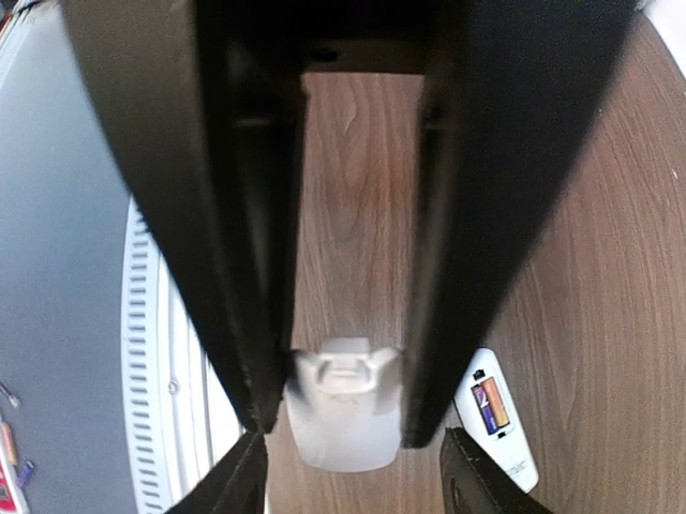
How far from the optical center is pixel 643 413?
270mm

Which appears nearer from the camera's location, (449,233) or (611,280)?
(449,233)

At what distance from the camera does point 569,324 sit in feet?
0.962

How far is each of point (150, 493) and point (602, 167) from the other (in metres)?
0.571

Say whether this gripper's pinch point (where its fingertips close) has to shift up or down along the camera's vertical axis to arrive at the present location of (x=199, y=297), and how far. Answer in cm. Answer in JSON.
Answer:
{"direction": "up", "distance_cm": 4.9}

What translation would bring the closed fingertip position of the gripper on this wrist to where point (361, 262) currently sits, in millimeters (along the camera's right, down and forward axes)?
(10, -47, 211)

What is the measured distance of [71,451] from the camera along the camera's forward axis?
0.246 m

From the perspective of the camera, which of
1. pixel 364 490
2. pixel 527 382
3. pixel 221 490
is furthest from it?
pixel 527 382

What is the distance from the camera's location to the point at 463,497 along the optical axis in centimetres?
7.4

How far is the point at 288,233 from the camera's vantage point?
0.070 metres

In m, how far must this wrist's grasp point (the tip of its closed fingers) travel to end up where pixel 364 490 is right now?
0.216

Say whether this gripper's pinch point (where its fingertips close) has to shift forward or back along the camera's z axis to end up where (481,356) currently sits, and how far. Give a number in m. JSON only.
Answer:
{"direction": "forward", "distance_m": 0.179}

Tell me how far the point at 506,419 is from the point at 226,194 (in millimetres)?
294

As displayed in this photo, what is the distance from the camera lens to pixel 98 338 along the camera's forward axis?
0.276m

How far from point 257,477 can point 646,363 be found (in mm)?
401

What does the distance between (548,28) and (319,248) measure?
0.935ft

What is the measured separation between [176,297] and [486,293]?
0.303 metres

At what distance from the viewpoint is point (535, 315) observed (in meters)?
0.295

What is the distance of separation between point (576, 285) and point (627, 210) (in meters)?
0.127

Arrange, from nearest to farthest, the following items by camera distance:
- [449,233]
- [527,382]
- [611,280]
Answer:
[449,233]
[527,382]
[611,280]

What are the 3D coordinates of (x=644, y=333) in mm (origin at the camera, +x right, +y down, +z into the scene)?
(316, 84, 291)

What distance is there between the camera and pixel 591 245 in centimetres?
31.3

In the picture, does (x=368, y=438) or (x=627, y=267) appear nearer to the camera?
(x=368, y=438)

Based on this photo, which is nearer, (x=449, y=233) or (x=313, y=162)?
(x=449, y=233)

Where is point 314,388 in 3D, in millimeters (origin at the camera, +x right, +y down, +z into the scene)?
(-6, 24, 62)

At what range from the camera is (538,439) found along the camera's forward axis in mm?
267

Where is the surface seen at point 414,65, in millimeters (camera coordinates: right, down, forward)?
(16, -44, 77)
